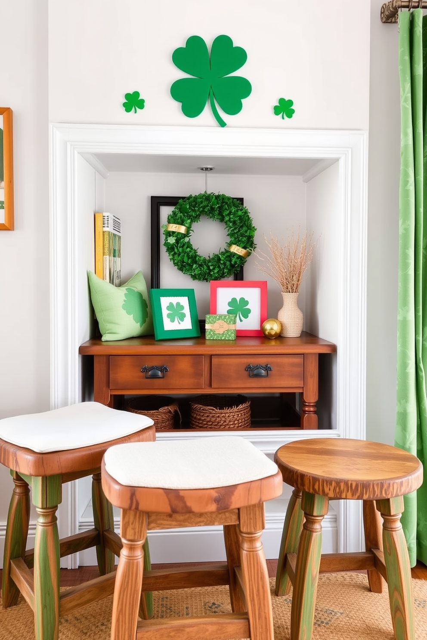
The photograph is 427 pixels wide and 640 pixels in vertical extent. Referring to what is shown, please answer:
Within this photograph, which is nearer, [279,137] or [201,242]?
[279,137]

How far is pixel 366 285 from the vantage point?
6.62 feet

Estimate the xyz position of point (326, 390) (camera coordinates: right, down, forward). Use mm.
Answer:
(492, 306, 2260)

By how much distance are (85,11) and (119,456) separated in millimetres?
1596

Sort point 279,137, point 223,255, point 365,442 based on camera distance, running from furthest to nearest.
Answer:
point 223,255, point 279,137, point 365,442

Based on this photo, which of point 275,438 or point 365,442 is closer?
point 365,442

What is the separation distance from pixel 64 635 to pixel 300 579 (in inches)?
30.0

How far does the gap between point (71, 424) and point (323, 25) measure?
1695mm

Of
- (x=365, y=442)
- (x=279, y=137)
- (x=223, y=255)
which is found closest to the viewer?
(x=365, y=442)

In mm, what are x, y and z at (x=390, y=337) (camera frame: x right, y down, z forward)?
(774, 78, 2273)

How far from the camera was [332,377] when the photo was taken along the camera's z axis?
215 centimetres

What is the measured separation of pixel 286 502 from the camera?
2.11 meters

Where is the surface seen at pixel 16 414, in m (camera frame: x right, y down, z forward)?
(-0.77, 0.37, 2.04)

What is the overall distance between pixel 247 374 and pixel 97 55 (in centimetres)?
131

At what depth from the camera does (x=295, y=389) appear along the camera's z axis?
6.69 ft

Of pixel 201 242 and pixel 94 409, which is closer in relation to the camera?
pixel 94 409

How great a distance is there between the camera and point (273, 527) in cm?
208

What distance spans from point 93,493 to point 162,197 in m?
1.33

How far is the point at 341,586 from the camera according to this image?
1.88 metres

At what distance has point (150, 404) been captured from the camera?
2332 millimetres

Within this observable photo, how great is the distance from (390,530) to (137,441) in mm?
748

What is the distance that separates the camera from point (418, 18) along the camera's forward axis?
194cm

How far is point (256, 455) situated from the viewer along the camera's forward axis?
128 cm
